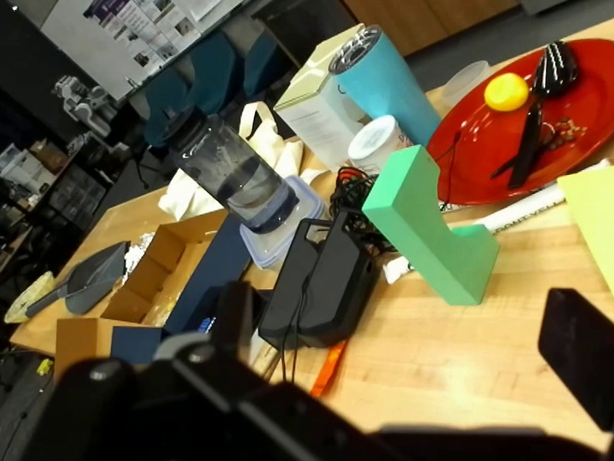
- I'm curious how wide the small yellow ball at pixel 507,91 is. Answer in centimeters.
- 5.5 centimeters
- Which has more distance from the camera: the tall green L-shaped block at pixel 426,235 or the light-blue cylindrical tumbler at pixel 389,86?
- the light-blue cylindrical tumbler
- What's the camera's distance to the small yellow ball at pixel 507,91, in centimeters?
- 66.4 centimeters
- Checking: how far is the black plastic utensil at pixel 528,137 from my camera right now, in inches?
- 23.2 inches
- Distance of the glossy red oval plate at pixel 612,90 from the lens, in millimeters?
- 564 millimeters
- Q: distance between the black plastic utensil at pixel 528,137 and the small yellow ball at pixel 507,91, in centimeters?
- 10.4 centimeters
